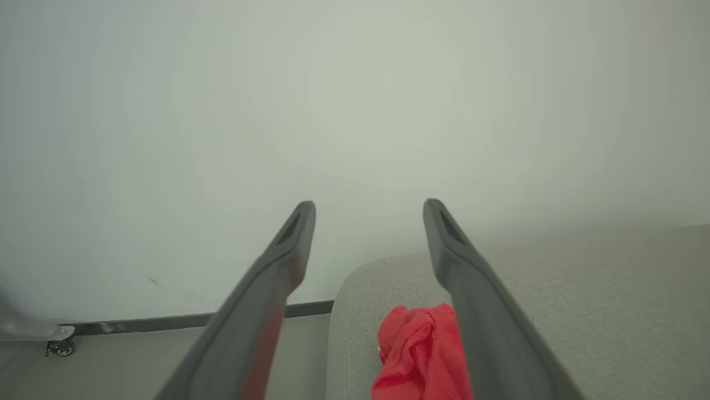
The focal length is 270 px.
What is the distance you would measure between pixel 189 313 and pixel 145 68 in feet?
2.077

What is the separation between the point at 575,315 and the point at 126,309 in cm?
100.0

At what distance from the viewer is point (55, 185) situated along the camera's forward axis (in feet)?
1.868

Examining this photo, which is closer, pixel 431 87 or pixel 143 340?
pixel 431 87

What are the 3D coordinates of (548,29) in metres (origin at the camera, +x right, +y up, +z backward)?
(0.351, 0.308, -0.489)

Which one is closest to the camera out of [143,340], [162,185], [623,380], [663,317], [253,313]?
[253,313]

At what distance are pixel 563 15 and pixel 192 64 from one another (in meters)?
0.674

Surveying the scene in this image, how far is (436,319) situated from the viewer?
18.0 centimetres

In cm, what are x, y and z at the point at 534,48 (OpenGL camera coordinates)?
(33.3, 27.9, -50.3)

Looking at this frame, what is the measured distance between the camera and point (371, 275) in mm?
416

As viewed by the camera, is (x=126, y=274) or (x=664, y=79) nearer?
(x=664, y=79)

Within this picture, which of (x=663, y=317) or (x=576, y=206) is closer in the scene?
(x=663, y=317)

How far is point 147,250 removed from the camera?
659 mm

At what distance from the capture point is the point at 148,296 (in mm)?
724

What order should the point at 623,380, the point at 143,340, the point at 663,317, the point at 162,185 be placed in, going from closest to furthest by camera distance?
the point at 623,380, the point at 663,317, the point at 162,185, the point at 143,340

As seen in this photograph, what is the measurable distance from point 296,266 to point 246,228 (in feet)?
2.015

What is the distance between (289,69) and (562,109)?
1.822 feet

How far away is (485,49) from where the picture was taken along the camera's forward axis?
50.0cm

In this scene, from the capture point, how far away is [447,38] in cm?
48.8

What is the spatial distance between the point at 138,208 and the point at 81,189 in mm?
121

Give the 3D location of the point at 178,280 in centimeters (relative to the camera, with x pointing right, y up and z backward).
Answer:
(-46.4, -21.4, -70.8)

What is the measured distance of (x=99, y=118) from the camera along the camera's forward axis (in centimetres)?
51.5

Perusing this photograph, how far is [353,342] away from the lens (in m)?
0.327
